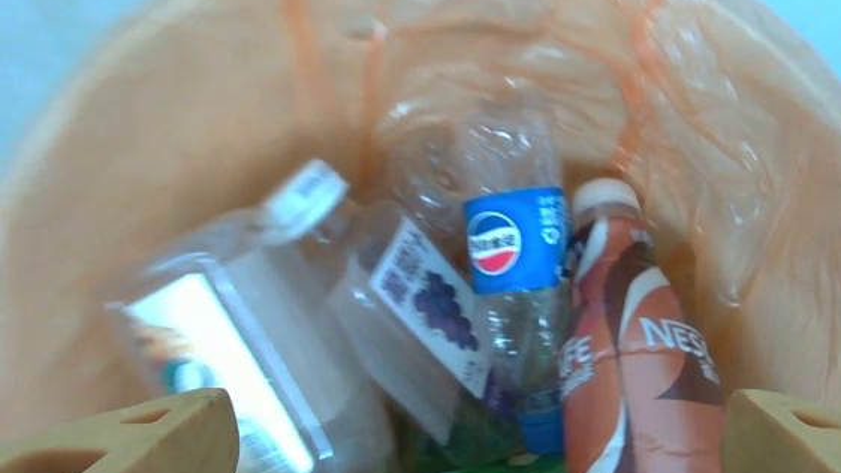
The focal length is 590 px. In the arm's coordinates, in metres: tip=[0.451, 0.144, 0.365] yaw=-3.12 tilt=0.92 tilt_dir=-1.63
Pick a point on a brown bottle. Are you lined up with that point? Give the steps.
Brown bottle: pixel (636, 433)
Spot straight below the gripper: (440, 462)
Error right in the image ≈ 0.059 m
Error up in the image ≈ 0.005 m
Image right, in the arm's axes = (cos(yaw), sin(yaw)) = (cos(-3.12), sin(-3.12)) = (-1.000, -0.022)
Image up, in the arm's axes = (-sin(yaw), cos(yaw)) = (0.022, -1.000)
Move = error right × image right + error up × image up = 0.059 × (-1.000, -0.022) + 0.005 × (0.022, -1.000) = (-0.059, -0.006) m
Goal = tip + move = (0.451, 0.144) + (-0.059, -0.006) = (0.392, 0.138) m
Distance to move = √((-0.059)² + (-0.006)²) = 0.059 m
Lined up (within 0.02 m)? 0.059 ≥ 0.02, so no
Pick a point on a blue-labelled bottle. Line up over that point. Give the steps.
Blue-labelled bottle: pixel (517, 298)
Spot straight below the gripper: (440, 462)
Error right in the image ≈ 0.028 m
Error up in the image ≈ 0.060 m
Image right, in the arm's axes = (cos(yaw), sin(yaw)) = (cos(-3.12), sin(-3.12)) = (-1.000, -0.022)
Image up, in the arm's axes = (-sin(yaw), cos(yaw)) = (0.022, -1.000)
Move = error right × image right + error up × image up = 0.028 × (-1.000, -0.022) + 0.060 × (0.022, -1.000) = (-0.027, -0.061) m
Goal = tip + move = (0.451, 0.144) + (-0.027, -0.061) = (0.424, 0.083) m
Distance to move = √((-0.027)² + (-0.061)²) = 0.067 m
Lined up before the move (within 0.02 m)? 0.067 ≥ 0.02, so no
